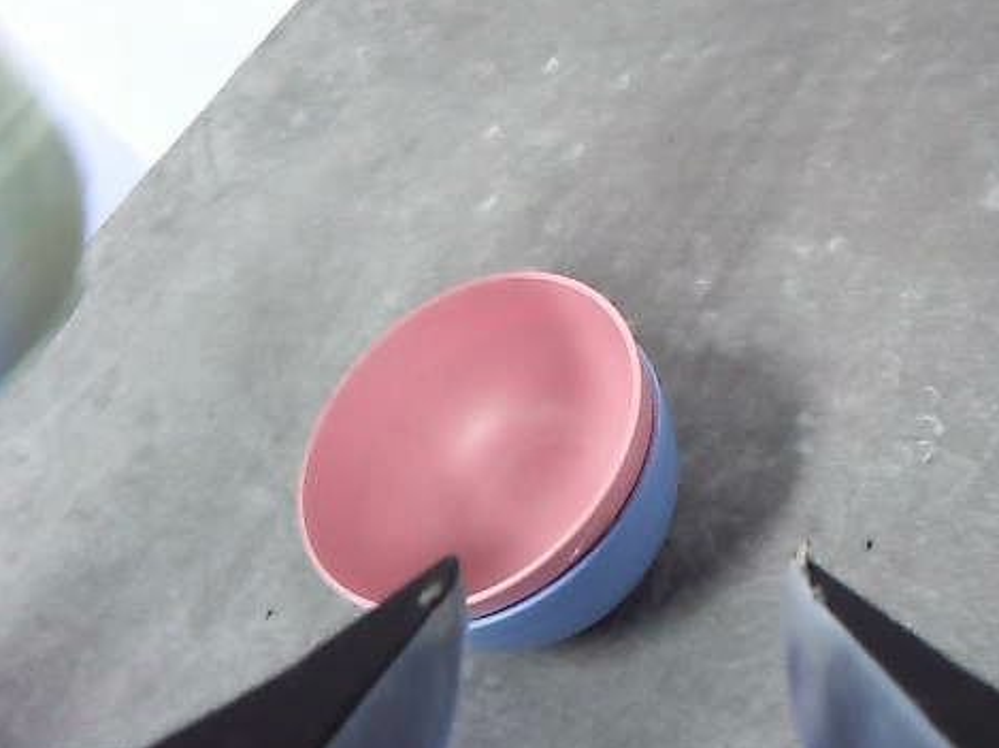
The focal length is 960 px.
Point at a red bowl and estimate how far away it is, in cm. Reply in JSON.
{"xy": [484, 440], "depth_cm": 44.5}
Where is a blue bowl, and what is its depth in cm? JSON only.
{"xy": [582, 595], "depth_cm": 34.4}
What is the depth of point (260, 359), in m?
0.615
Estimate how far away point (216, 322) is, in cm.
66.4
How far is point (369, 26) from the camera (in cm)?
86.0
